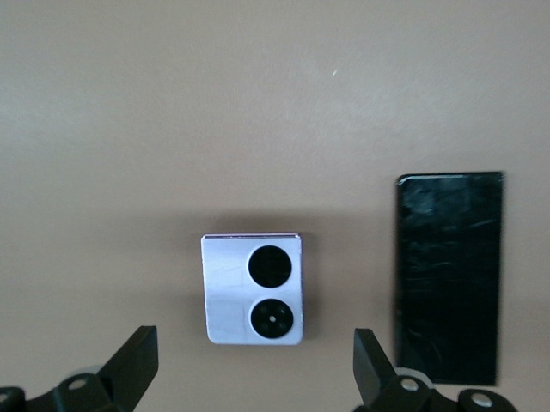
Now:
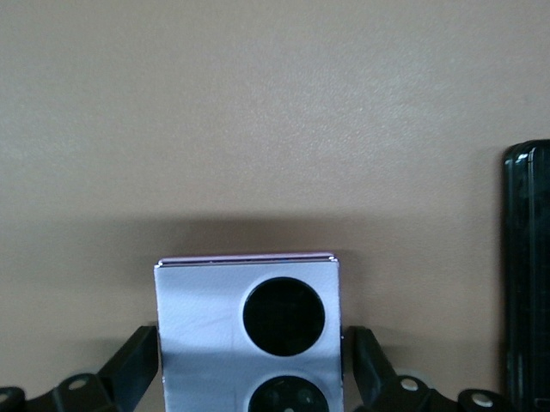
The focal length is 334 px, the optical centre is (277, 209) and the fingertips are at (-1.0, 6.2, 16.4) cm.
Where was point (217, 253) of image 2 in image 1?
[235, 232]
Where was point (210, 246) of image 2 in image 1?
[231, 229]
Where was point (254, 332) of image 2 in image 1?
[254, 274]
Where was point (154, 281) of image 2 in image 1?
[199, 248]
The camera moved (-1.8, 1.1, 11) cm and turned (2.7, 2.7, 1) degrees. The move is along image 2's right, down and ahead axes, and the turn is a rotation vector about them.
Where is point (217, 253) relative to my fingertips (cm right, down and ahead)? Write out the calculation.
Match in image 1: (235, 232)
Lens distortion: small
Corrected for the turn = (235, 232) rotated by (-2.7, -2.7, -1) degrees = (219, 249)
Parallax in y = 249 − 253 = -4 px, too small to triangulate
Depth by eye ≈ 14.5 cm
Right of the camera = (x − centre x) × depth ÷ focal length = (217 − 277) × 14.5 ÷ 334 = -2.6 cm
Down from the camera = (y − centre y) × depth ÷ focal length = (253 − 209) × 14.5 ÷ 334 = 1.9 cm
Offset = (right, down, depth) − fingertips = (-2.6, 1.9, 14.5) − (-1.0, 6.2, 16.4) = (-1.6, -4.3, -1.9) cm
Would the fingertips close on that exact spot? no
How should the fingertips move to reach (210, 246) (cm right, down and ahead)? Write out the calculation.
Match in image 1: (231, 229)
Lens distortion: small
Corrected for the turn = (231, 229) rotated by (-2.7, -2.7, -1) degrees = (215, 246)
Parallax in x = 215 − 210 = 5 px, too small to triangulate
Depth by eye ≈ 14.4 cm
Right of the camera = (x − centre x) × depth ÷ focal length = (210 − 277) × 14.4 ÷ 334 = -2.9 cm
Down from the camera = (y − centre y) × depth ÷ focal length = (246 − 209) × 14.4 ÷ 334 = 1.6 cm
Offset = (right, down, depth) − fingertips = (-2.9, 1.6, 14.4) − (-1.0, 6.2, 16.4) = (-1.9, -4.6, -2.0) cm
Would the fingertips close on that exact spot? no
